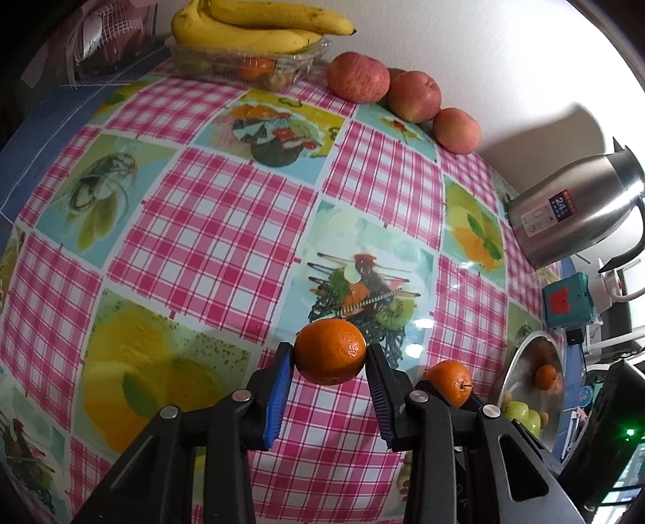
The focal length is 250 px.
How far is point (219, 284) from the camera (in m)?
0.15
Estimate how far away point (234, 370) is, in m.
0.14
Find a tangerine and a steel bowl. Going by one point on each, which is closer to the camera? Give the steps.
Tangerine: at (330, 348), depth ≈ 10.8 cm
Steel bowl: at (518, 379), depth ≈ 22.3 cm
Compare the depths: 10.8 < 22.3
Closer: tangerine
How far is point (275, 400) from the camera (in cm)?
7.8
